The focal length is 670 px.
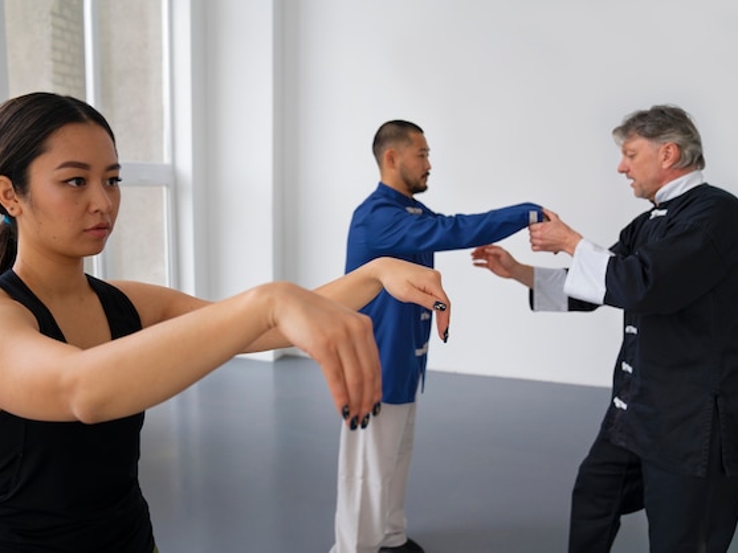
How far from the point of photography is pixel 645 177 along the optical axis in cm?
219

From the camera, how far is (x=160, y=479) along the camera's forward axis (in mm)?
3240

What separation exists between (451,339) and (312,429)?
1.74m

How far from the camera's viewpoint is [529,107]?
492 centimetres

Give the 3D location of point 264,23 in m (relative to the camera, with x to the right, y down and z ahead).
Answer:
(-0.81, -1.97, 5.22)

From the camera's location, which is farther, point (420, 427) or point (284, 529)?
point (420, 427)

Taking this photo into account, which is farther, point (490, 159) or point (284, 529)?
point (490, 159)

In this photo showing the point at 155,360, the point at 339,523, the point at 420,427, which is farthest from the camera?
the point at 420,427

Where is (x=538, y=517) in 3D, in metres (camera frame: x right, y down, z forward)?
(0.73, 1.04, 2.93)

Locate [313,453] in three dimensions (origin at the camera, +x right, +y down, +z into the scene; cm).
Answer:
(-30, 94, 360)

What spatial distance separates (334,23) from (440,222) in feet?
11.0

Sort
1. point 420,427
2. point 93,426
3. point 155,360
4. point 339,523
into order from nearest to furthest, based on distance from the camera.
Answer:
point 155,360, point 93,426, point 339,523, point 420,427

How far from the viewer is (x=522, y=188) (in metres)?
5.03

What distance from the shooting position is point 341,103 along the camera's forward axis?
5.36 m

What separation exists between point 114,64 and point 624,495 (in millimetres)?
4325

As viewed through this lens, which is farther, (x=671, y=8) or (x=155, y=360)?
(x=671, y=8)

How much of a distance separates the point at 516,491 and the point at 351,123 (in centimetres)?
321

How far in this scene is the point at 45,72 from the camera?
4351 millimetres

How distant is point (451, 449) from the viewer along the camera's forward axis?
12.1 ft

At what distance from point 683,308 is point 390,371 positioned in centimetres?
102

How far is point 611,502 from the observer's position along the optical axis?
7.33 ft

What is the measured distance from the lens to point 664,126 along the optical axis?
215cm

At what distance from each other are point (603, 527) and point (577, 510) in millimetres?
97
